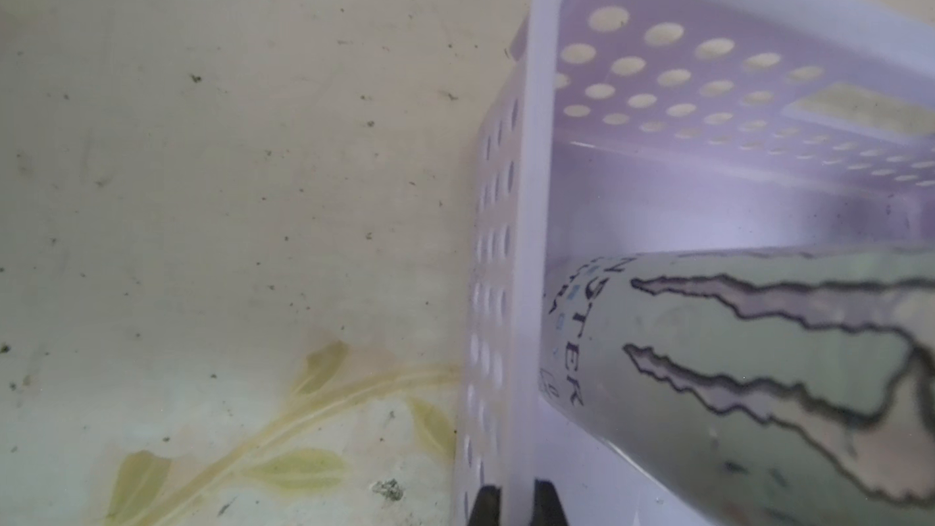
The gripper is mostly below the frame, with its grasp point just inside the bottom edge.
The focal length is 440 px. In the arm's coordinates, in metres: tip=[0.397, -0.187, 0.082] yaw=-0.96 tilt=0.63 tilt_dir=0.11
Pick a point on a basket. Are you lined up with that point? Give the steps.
Basket: at (721, 106)
Going straight down, the gripper lands at: (458, 432)
Gap right in the image ~ 0.075 m
Gap up in the image ~ 0.099 m
Image right, in the arm's axes = (cos(yaw), sin(yaw)) = (cos(-0.96), sin(-0.96)) = (0.574, -0.819)
Image up, in the arm's axes = (-sin(yaw), cos(yaw)) = (0.819, 0.574)
Move = gap right * image right + gap up * image up = 0.075 * (0.574, -0.819) + 0.099 * (0.819, 0.574) = (0.124, -0.005) m
Goal = tip + move = (0.397, -0.187) + (0.124, -0.005) = (0.521, -0.192) m
Distance to move = sqrt(0.124**2 + (-0.005)**2) = 0.124 m
Lined up (within 0.02 m)? 0.124 >= 0.02, so no
